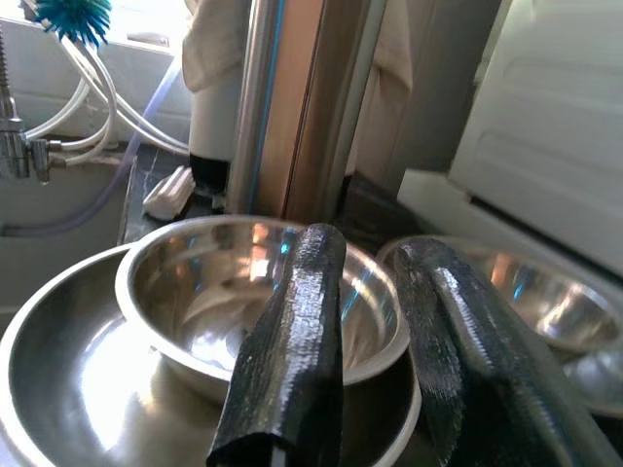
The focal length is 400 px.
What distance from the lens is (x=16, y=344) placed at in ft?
0.505

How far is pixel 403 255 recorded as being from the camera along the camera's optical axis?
0.300ft

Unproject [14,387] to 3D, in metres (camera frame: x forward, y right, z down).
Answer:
(0.138, -0.107, 0.059)

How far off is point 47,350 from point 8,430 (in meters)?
0.050

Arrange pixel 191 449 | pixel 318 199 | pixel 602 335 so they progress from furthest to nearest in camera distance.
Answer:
pixel 318 199 → pixel 602 335 → pixel 191 449

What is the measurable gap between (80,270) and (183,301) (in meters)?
0.056

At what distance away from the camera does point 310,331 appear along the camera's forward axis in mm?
60

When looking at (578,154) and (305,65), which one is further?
(578,154)

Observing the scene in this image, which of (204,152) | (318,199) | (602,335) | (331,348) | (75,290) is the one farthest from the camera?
(204,152)

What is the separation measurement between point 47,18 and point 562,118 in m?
0.504

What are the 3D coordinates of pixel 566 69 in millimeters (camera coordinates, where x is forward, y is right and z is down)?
(414, 270, -165)

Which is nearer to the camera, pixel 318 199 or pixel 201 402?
pixel 201 402

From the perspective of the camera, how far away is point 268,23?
1.023 feet

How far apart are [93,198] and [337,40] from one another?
0.364 metres

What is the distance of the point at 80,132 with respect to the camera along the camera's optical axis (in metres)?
0.488

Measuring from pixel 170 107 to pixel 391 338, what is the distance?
0.440 meters

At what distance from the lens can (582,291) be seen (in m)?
0.276

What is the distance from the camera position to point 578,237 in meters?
0.395

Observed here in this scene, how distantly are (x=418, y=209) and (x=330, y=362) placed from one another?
57.3cm

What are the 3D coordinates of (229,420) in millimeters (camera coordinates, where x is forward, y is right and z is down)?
(55, -12, 28)

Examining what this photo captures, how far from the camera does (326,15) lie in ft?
1.010

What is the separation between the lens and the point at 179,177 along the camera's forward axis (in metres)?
0.393

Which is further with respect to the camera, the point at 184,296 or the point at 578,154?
the point at 578,154
